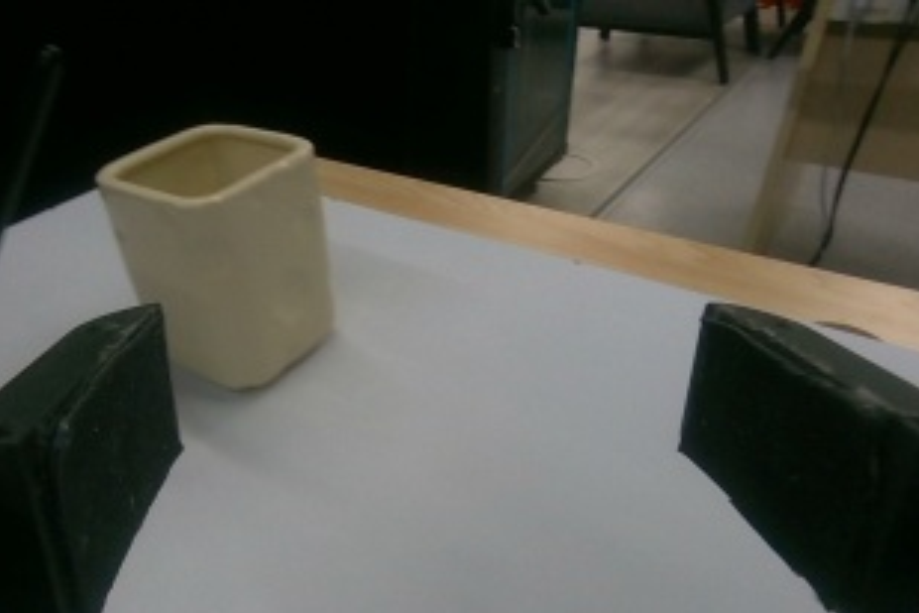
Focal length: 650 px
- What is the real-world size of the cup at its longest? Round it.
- 5 in.
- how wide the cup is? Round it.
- 4 in.
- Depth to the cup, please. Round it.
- 11 in.
